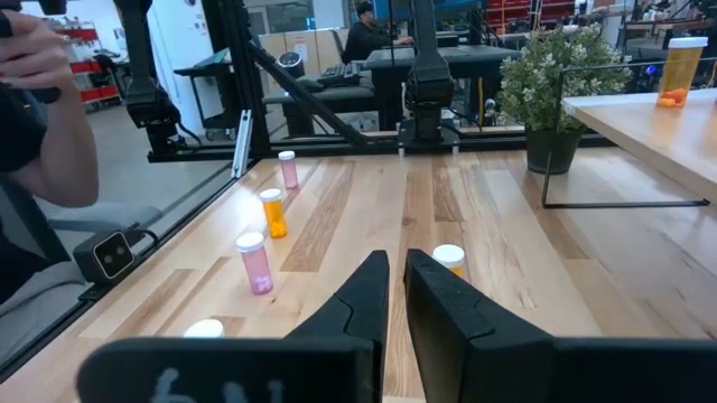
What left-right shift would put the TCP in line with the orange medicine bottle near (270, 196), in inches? Left 5.2 in
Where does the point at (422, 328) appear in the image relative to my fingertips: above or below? Below
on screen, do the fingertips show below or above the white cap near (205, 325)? Above
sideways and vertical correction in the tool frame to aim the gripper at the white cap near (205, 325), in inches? Left 5.0 in, down 4.7 in
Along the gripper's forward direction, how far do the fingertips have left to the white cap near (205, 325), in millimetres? Approx. 117 mm
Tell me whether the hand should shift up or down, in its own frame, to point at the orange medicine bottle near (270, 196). Down
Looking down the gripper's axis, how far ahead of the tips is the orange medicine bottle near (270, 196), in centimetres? Approx. 34.2 cm
